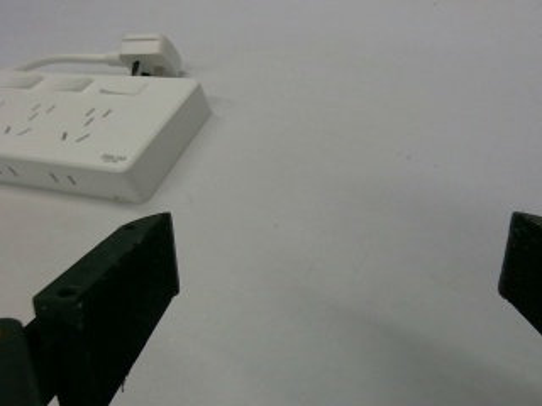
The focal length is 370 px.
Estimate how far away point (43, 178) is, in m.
0.209
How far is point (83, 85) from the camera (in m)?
0.243
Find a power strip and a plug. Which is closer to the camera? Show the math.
Power strip: at (83, 134), depth ~ 20.6 cm
Plug: at (148, 53), depth ~ 25.5 cm
Comparison: 20.6 < 25.5
Answer: power strip
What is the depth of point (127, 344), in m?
0.071
